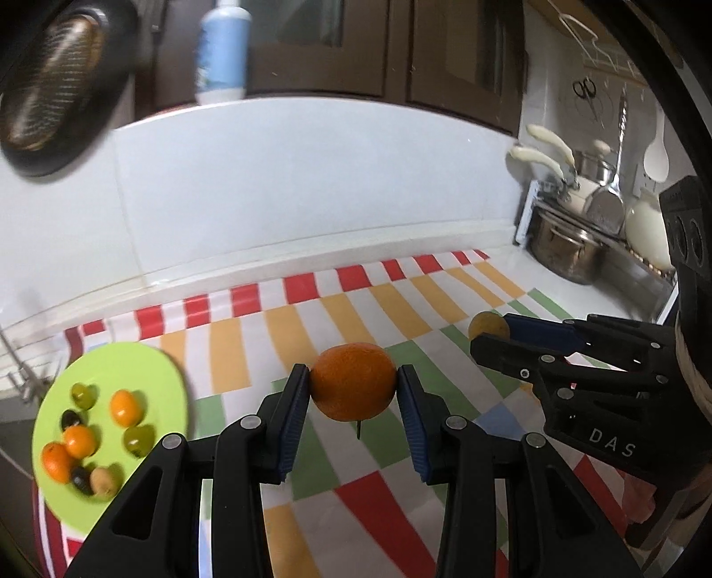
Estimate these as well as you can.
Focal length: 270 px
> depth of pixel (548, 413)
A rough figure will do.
0.07 metres
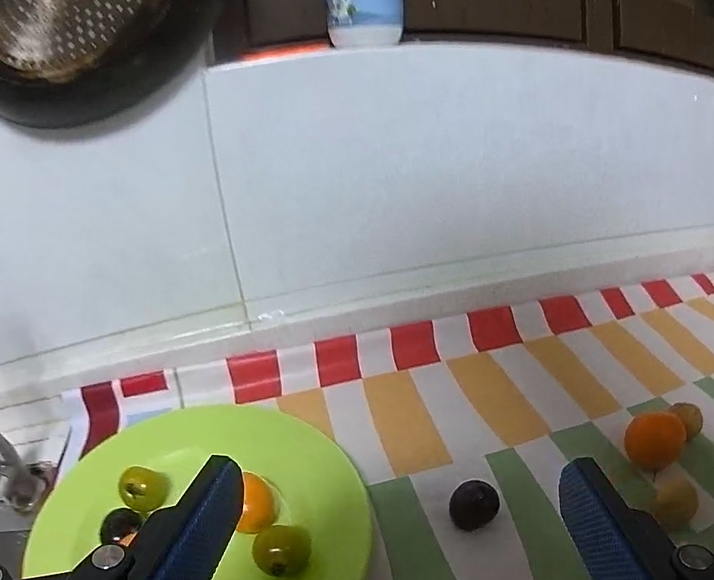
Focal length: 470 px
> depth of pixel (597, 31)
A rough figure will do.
0.40 metres
